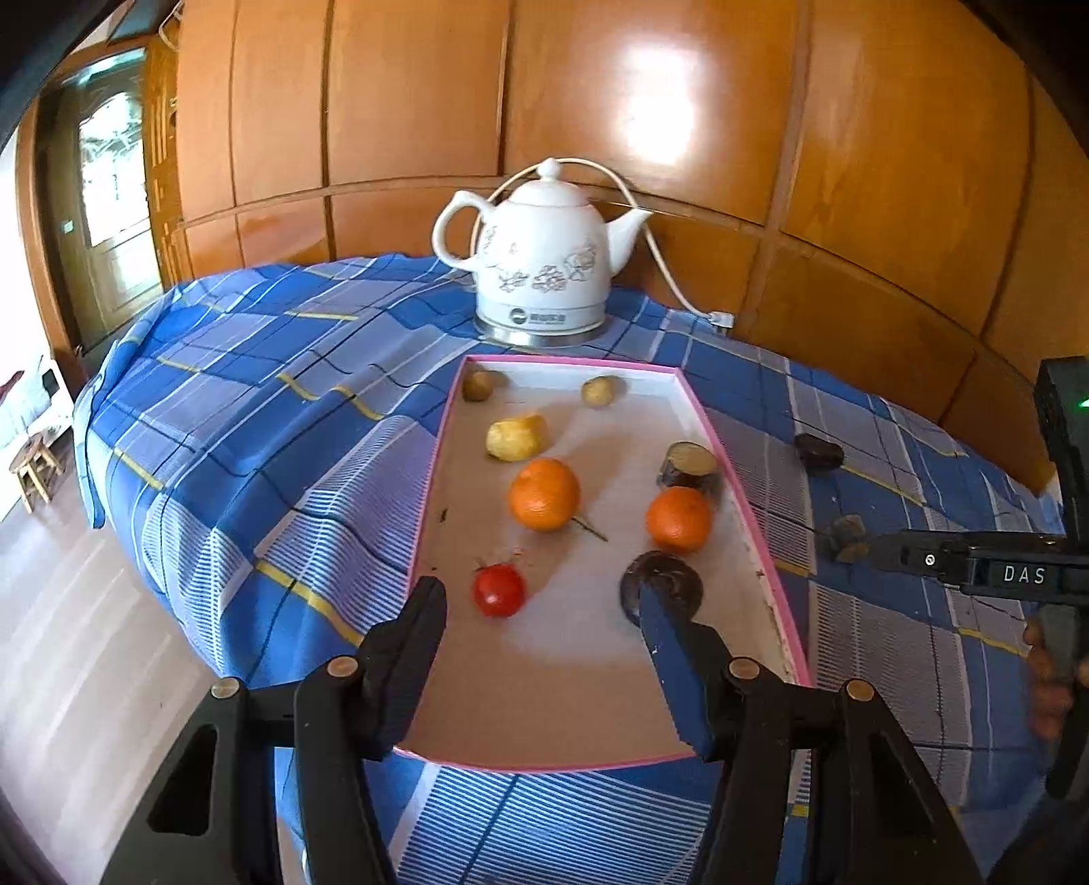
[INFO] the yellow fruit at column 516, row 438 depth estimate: 11.0 inches.
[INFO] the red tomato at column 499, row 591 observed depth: 7.8 inches.
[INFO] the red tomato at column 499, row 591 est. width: 1.1 inches.
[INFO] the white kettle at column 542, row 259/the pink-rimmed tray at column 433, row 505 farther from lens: The white kettle.
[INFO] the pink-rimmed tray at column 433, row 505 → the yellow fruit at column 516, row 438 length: 2.9 inches.
